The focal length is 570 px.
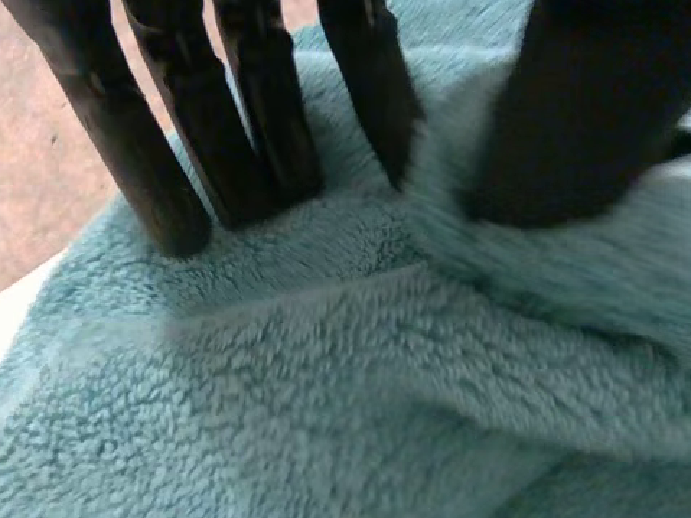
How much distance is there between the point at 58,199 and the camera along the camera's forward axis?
1.970 feet

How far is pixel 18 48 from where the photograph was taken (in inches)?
21.61

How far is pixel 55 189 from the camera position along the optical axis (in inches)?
23.49

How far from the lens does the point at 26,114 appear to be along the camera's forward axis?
56.7 cm

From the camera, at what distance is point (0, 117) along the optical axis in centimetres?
56.0

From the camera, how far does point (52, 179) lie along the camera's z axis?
0.593 meters

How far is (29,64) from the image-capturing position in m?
0.556

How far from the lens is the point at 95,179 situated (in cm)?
60.9
